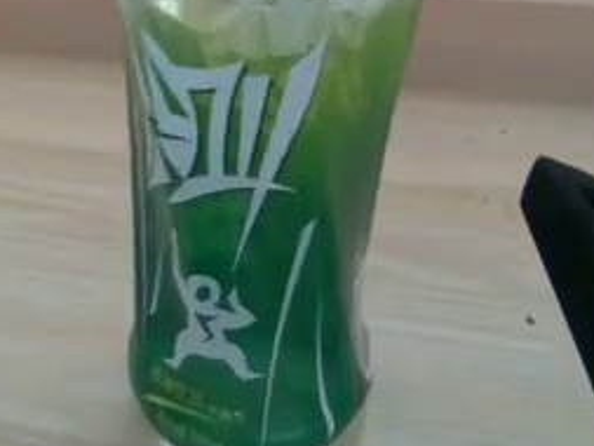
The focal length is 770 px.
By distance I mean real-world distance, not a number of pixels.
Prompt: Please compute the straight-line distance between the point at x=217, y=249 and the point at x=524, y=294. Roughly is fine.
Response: approx. 0.17 metres

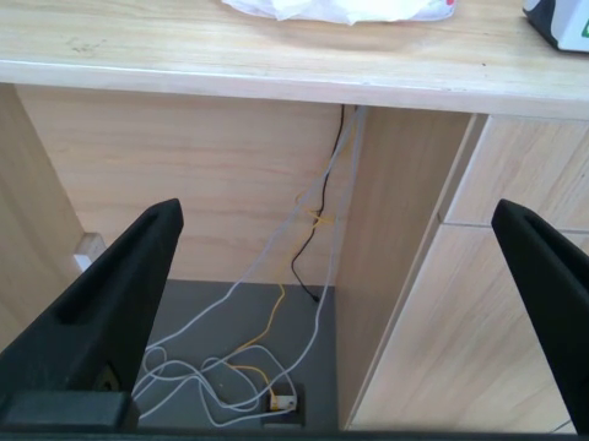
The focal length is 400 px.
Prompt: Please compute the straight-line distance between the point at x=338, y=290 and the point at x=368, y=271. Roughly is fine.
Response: approx. 0.47 metres

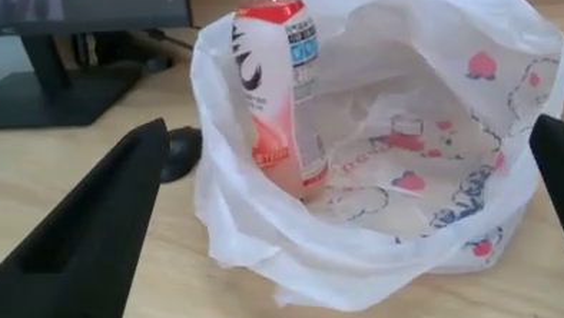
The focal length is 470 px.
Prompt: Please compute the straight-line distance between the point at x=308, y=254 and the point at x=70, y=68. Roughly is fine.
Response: approx. 0.62 metres

